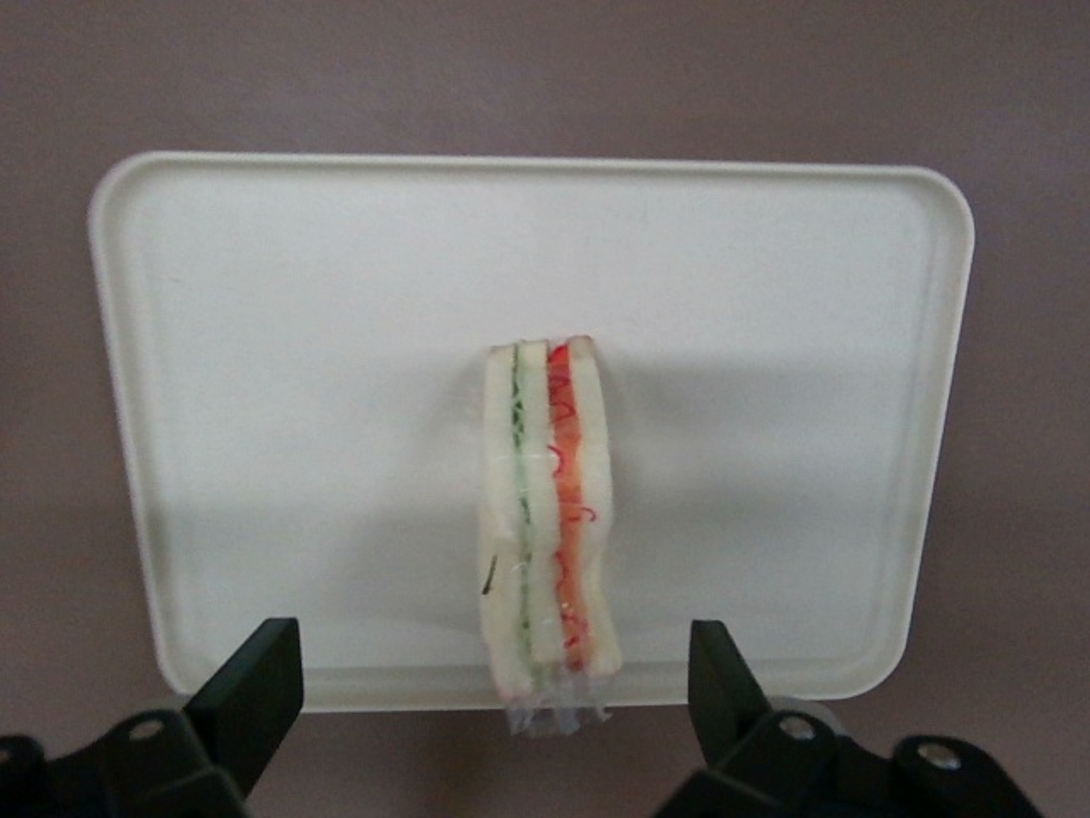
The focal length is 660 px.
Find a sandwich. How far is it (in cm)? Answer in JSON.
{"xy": [545, 527], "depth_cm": 24.8}
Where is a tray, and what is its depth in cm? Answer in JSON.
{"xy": [256, 341], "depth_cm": 29.6}
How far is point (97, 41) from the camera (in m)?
0.265
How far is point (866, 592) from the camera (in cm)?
34.4
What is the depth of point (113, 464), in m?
0.308
